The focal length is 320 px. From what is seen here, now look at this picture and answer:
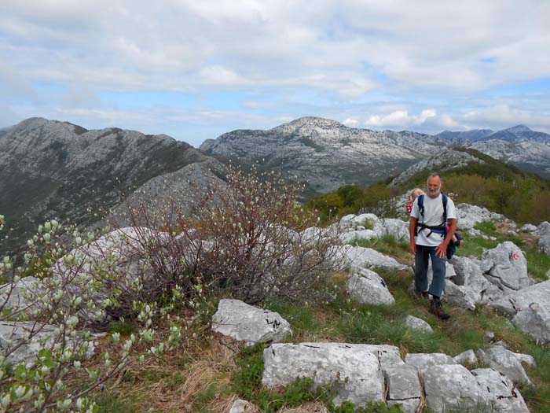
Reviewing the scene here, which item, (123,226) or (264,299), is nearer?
(264,299)

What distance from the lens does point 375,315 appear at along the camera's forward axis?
584 centimetres

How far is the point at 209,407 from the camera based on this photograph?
3.77 meters

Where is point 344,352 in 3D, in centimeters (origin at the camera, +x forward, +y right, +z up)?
(423, 91, -191)

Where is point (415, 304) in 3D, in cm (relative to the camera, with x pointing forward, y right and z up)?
(721, 313, -219)

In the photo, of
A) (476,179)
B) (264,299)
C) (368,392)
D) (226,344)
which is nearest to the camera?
(368,392)

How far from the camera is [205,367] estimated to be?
4.36 m

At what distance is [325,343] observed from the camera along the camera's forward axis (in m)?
4.51

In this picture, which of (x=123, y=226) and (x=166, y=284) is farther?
(x=123, y=226)

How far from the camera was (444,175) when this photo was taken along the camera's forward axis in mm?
74812

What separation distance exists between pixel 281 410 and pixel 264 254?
8.99 feet

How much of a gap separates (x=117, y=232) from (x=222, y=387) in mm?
4102

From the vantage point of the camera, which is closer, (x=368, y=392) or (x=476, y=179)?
(x=368, y=392)

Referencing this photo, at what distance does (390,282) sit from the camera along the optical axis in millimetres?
8055

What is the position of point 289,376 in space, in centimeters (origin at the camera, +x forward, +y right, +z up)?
(401, 18, -210)

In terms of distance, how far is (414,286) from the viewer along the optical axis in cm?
784

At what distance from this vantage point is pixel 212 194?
6215 millimetres

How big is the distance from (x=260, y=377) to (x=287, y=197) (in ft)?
10.1

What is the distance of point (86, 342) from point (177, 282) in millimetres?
2626

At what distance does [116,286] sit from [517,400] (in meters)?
5.74

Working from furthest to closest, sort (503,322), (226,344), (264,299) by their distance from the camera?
(503,322) > (264,299) > (226,344)

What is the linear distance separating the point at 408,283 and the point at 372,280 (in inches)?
62.7

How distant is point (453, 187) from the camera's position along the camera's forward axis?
143 ft
